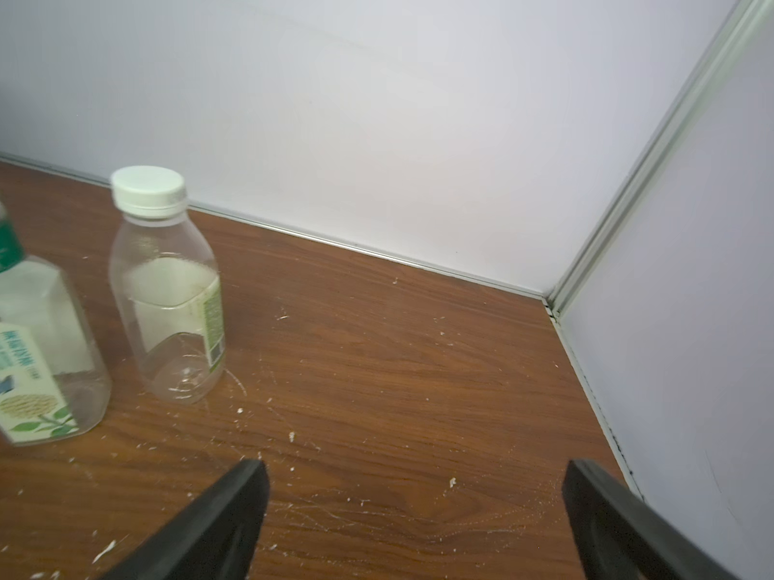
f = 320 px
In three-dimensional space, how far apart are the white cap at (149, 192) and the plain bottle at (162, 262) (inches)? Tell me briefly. Roughly 1.9 inches in a straight line.
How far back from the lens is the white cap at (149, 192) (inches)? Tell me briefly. Somewhere near 8.5 inches.
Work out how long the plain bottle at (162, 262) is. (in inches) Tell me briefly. It measures roughly 8.0 inches.
